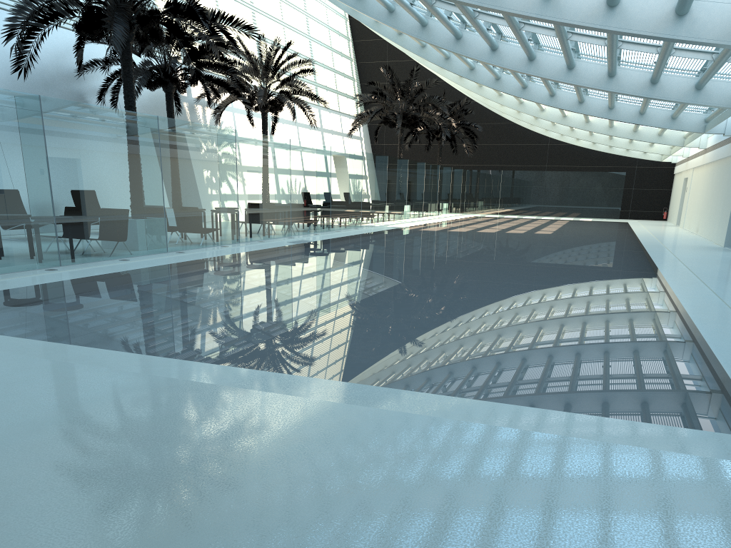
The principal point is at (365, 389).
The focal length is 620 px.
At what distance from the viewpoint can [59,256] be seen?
1048 centimetres

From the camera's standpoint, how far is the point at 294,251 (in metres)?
14.4

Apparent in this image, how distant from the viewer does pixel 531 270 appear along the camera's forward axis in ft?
39.3

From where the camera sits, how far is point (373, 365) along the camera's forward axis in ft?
17.3

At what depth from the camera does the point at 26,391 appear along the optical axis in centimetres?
427

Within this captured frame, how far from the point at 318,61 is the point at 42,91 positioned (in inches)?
833

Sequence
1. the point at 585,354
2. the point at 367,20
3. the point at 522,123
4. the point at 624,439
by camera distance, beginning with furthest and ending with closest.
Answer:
the point at 522,123
the point at 367,20
the point at 585,354
the point at 624,439

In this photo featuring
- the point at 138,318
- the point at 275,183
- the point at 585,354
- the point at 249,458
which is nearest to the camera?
the point at 249,458

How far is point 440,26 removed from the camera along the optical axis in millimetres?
15537

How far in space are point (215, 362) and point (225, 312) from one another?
7.14 ft

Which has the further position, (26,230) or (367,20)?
(367,20)

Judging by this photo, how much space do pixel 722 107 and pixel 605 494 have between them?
1469cm

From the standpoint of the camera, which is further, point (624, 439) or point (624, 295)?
point (624, 295)

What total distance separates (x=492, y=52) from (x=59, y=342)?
13710 millimetres

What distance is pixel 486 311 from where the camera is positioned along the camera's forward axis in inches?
307

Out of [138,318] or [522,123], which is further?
[522,123]

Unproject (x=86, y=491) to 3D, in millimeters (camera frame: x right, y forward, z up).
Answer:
(-1304, 2911, -478)

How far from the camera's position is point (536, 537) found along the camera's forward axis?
2.62 meters

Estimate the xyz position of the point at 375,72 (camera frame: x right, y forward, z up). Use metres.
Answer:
(0.67, 40.22, 20.52)

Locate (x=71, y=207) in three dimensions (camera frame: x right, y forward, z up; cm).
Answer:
(-499, 1056, 308)

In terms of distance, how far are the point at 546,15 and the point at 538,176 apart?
1173 inches

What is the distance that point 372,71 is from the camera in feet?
132

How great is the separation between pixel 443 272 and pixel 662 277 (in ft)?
13.4
